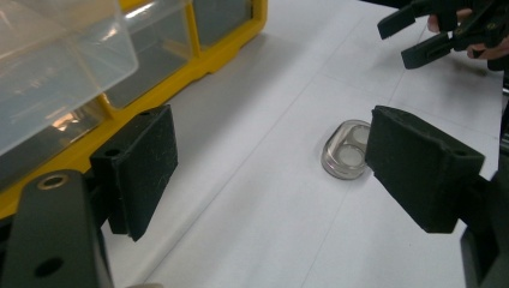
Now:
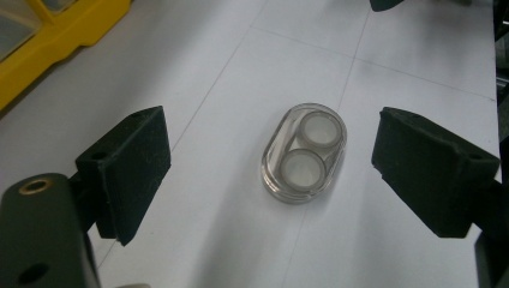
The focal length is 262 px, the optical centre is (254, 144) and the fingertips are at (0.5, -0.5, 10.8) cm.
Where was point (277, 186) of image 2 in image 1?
[334, 163]
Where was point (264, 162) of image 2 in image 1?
[325, 149]
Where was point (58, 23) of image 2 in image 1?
[201, 57]
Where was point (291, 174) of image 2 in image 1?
[343, 157]
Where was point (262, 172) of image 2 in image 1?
[323, 155]
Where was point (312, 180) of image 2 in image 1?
[357, 162]
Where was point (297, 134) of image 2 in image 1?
[347, 136]
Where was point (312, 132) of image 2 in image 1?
[358, 136]
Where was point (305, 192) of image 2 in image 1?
[352, 168]
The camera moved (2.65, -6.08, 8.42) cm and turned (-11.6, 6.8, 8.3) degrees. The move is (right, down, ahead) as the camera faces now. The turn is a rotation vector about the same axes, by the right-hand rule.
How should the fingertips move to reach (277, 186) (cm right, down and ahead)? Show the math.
Same point in image 1: (334, 163)
Lens distortion: small
With the camera's turn undone = (334, 163) rotated by (11.6, -6.8, -8.3) degrees = (300, 101)
Shift in y = 101 - 186 = -85 px
Pixels from centre = 101 - 144 = -43 px
Depth = (focal length × move down - pixels from centre × move ahead) / shift = (262 × (-6.08) - (-43) × 8.42) / (-85) = (-1592.96 - (-362.06)) / (-85) = -1230.9 / (-85) = 14.5 cm
Right of the camera = (x - centre x) × depth / focal length = (277 - 254) × 14.5 / 262 = 1.3 cm
Down from the camera = (y - centre y) × depth / focal length = (186 - 144) × 14.5 / 262 = 2.3 cm
Offset = (right, down, depth) - fingertips = (1.3, 2.3, 14.5) - (0.5, -0.5, 10.8) = (0.8, 2.8, 3.7) cm
Between the fingers? no
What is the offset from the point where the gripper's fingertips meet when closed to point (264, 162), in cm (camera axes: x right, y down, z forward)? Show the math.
Same point in image 1: (325, 149)
Lens distortion: small
With the camera's turn undone = (325, 149) rotated by (11.6, -6.8, -8.3) degrees = (290, 88)
Shift in y = 88 - 162 = -74 px
Pixels from centre = 88 - 144 = -56 px
Depth = (focal length × move down - pixels from centre × move ahead) / shift = (262 × (-6.08) - (-56) × 8.42) / (-74) = (-1592.96 - (-471.52)) / (-74) = -1121.44 / (-74) = 15.2 cm
Right of the camera = (x - centre x) × depth / focal length = (264 - 254) × 15.2 / 262 = 0.6 cm
Down from the camera = (y - centre y) × depth / focal length = (162 - 144) × 15.2 / 262 = 1.0 cm
Offset = (right, down, depth) - fingertips = (0.6, 1.0, 15.2) - (0.5, -0.5, 10.8) = (0.1, 1.5, 4.4) cm
Between the fingers? no
